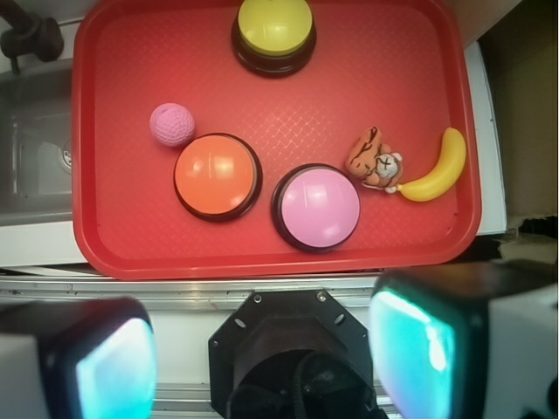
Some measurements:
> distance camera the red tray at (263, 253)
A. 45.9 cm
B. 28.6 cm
B
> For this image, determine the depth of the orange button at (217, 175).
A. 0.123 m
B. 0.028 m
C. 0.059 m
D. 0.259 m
D
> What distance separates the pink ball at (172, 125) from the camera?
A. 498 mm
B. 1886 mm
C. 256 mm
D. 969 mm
C
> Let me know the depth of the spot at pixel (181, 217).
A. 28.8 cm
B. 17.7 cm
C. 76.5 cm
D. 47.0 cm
A
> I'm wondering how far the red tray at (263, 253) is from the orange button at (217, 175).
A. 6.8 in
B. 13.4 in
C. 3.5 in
C
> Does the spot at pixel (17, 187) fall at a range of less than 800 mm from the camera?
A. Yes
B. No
A
